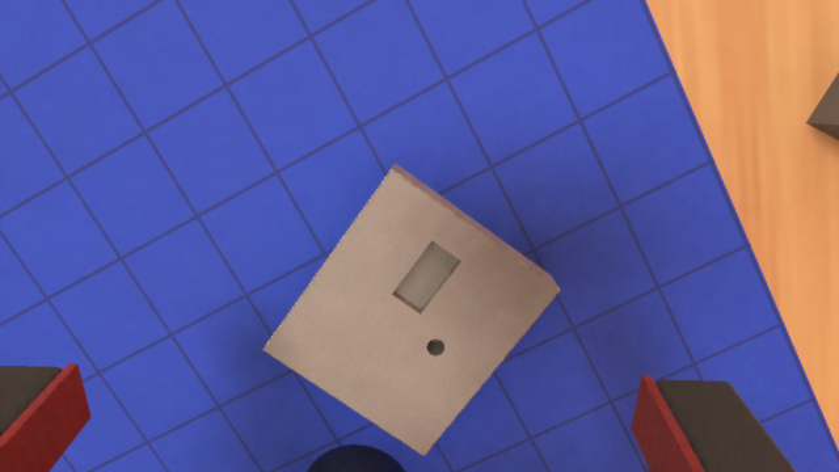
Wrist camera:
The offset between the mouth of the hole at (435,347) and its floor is 0.01 meters.
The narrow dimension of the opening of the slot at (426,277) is 0.01 meters.
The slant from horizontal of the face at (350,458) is 87 deg.
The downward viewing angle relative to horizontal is 77 deg.
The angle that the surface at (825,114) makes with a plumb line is 0 deg.
